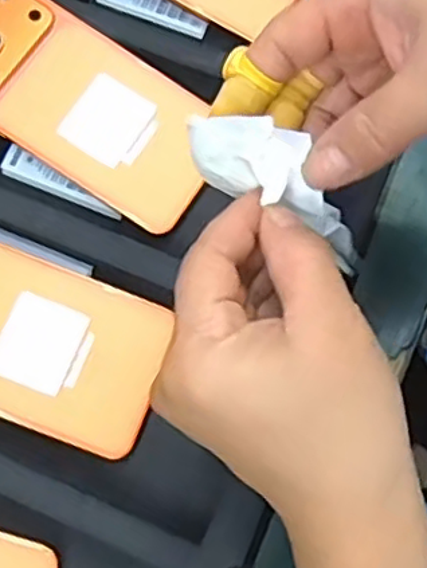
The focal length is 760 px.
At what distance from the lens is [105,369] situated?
377 mm

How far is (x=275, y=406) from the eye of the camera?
24.2 cm

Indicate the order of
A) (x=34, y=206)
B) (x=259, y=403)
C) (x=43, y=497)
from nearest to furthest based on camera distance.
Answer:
(x=259, y=403)
(x=43, y=497)
(x=34, y=206)

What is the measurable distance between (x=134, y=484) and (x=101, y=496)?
1.6 centimetres

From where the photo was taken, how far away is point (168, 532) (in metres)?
0.352

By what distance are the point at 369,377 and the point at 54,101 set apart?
0.784 feet

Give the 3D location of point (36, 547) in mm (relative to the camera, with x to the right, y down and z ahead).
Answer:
(-80, 119, 364)

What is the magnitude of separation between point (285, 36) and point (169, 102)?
138mm

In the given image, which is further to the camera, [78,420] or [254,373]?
[78,420]

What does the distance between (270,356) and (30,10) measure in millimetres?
261

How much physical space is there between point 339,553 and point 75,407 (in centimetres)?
16.1

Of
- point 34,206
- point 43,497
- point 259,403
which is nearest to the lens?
point 259,403

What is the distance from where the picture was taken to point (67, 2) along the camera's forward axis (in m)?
0.420

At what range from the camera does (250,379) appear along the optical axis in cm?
24.3

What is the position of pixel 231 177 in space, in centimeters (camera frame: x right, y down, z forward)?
(0.7, -4.2, 29.5)

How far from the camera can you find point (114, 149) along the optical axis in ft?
1.302

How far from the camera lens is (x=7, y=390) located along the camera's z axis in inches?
14.67

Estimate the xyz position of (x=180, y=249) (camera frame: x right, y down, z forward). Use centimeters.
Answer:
(-1.7, -1.8, 39.2)

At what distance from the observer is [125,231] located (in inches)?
15.59

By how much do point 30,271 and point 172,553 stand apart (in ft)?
0.487

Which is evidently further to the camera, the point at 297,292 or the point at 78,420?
the point at 78,420

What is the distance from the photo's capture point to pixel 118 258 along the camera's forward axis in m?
0.384

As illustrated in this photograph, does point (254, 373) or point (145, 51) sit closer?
point (254, 373)
